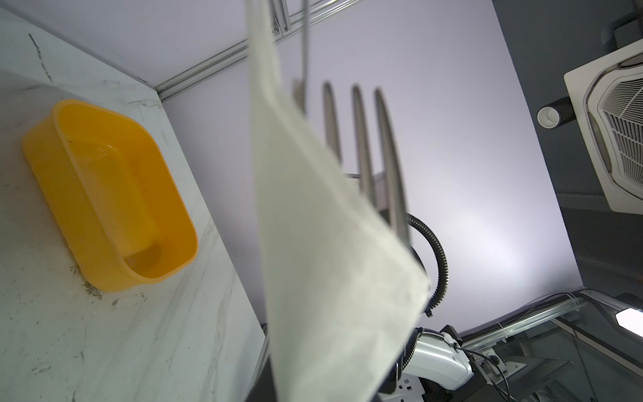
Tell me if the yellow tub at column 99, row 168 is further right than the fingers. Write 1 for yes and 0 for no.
0
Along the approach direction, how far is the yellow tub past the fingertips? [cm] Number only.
28.3
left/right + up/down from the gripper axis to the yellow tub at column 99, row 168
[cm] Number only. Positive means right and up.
-33.8, -3.3
